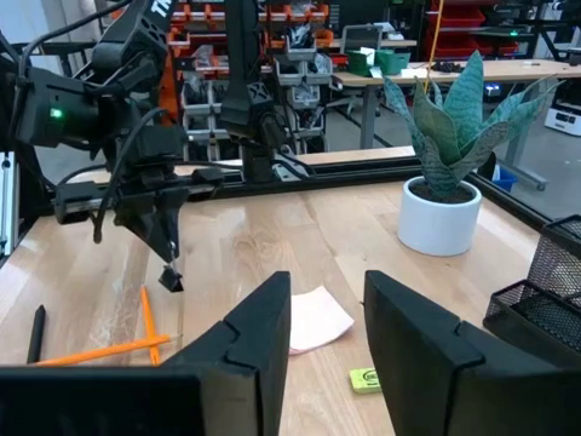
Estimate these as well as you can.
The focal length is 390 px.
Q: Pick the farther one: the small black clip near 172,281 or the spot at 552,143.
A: The spot at 552,143 is deeper.
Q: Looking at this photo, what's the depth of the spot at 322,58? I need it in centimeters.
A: That's 211.2 centimeters.
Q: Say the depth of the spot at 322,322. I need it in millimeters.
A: That's 395 millimeters.
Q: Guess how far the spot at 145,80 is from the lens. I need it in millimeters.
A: Its depth is about 430 millimeters.
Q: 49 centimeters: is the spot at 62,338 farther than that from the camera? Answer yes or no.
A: No
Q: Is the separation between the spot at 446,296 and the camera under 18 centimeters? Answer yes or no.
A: No
